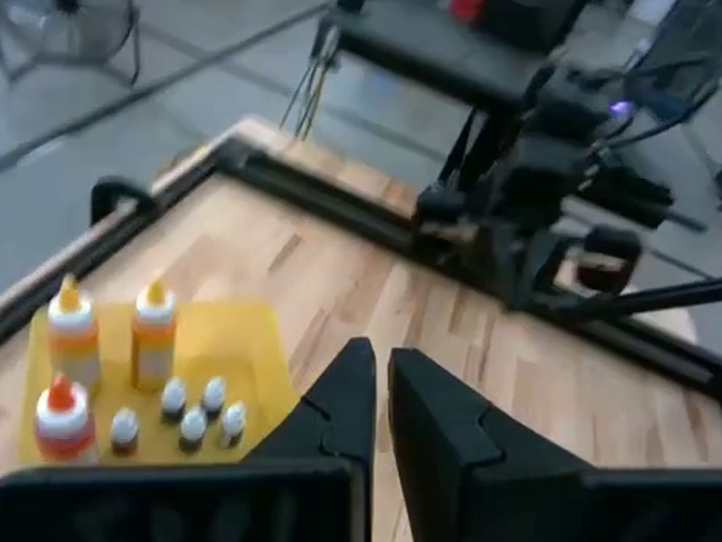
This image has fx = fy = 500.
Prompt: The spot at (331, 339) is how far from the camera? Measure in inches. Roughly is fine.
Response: The camera is 21 in from the spot at (331, 339).

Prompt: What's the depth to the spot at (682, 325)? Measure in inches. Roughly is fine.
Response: I'd estimate 29 in.

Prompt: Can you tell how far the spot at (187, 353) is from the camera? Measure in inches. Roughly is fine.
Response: The depth is 18 in.

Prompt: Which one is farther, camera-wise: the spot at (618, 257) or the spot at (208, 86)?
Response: Looks like the spot at (208, 86).

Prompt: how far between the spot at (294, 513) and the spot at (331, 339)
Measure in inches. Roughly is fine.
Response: The distance is about 19 in.

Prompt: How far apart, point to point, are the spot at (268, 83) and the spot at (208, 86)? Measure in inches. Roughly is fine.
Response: It comes to 16 in.

